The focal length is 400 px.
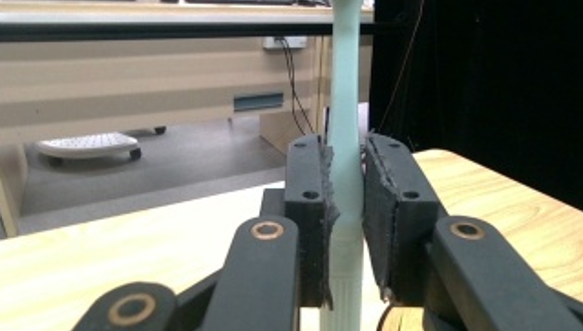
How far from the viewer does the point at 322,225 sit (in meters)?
0.079

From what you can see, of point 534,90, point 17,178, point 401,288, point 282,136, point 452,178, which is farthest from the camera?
point 282,136

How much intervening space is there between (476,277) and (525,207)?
17.58 inches

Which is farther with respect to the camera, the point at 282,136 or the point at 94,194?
the point at 282,136

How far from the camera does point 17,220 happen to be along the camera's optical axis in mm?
1384

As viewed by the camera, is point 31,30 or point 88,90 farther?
point 88,90

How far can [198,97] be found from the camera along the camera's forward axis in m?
1.445

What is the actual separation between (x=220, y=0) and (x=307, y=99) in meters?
0.515

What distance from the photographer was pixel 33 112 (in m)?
1.237

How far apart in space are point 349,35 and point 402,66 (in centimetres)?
135.4

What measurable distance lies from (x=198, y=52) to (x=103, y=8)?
0.323 m

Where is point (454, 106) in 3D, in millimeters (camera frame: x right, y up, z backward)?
(600, 216, -1433)

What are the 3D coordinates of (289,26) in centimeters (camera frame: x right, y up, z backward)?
(-0.5, 41.3, -116.0)

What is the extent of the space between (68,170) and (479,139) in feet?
5.520

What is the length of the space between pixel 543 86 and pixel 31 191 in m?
1.844

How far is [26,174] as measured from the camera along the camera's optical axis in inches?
66.74

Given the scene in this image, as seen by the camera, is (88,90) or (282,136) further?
(282,136)

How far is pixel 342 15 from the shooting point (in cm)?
10.2

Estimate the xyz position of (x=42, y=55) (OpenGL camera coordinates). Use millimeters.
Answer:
(-741, 328, -1184)

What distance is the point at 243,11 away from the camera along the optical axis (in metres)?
1.291

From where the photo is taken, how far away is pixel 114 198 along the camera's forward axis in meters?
1.563

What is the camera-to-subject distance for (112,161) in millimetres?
1854

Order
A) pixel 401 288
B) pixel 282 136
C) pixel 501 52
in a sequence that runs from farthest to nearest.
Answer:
1. pixel 282 136
2. pixel 501 52
3. pixel 401 288
